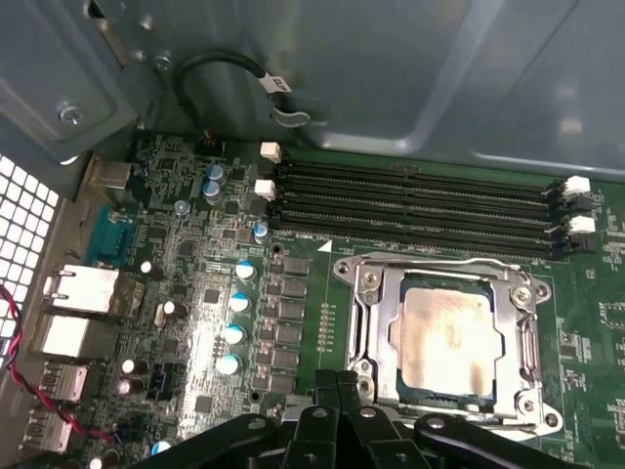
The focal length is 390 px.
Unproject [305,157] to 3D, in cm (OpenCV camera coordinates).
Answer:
(-0.3, -4.2, 20.1)

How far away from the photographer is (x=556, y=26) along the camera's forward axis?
0.403ft

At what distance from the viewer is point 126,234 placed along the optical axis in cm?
18.3

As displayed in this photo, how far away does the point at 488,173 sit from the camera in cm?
19.9

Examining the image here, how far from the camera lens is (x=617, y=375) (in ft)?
0.560

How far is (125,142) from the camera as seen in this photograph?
0.626ft

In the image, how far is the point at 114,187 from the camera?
0.167 metres

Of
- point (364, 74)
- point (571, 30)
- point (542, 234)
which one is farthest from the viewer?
point (542, 234)

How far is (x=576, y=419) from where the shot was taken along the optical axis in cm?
16.5

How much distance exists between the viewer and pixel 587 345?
0.174 metres

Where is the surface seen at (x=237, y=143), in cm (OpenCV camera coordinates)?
(-3.8, -5.0, 20.4)

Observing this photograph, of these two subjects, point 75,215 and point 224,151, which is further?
point 224,151

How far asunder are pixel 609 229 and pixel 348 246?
0.133m

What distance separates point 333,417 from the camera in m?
0.111

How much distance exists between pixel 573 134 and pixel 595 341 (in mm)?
95

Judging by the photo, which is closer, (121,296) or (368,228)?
(121,296)

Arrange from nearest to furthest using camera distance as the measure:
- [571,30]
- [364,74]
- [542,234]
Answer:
1. [571,30]
2. [364,74]
3. [542,234]

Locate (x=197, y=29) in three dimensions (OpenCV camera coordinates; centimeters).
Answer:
(-4.1, -7.7, 14.1)

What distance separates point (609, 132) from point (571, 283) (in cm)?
7.0

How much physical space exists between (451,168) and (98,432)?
0.636ft

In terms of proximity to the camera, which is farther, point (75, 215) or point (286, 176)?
point (286, 176)

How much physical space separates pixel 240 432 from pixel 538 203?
176 millimetres

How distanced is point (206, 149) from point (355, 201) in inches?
3.25
